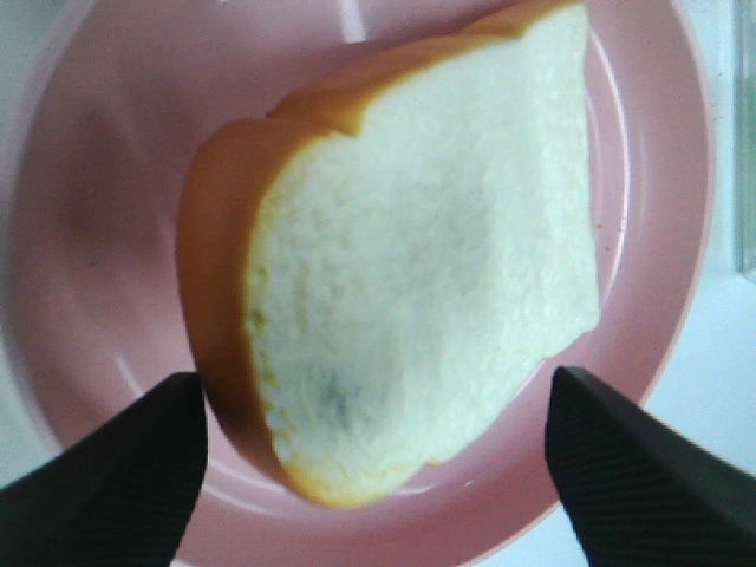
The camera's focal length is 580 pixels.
[request] Relative to where the hand is now, is the plate at (137, 77) left or right?
[reply] Left
[request] Would the hand remain short of the plate at (137, 77) following a 3 inches forward move along its axis? True or false?
[reply] False
[request] from the fingertips, is the bread slice at (386, 256) under 3.1 inches away
True or false?
[reply] True
[request] Looking at this wrist-camera photo, should the end effector go up or down to be pointed right at the plate at (137, 77)?
[reply] Up
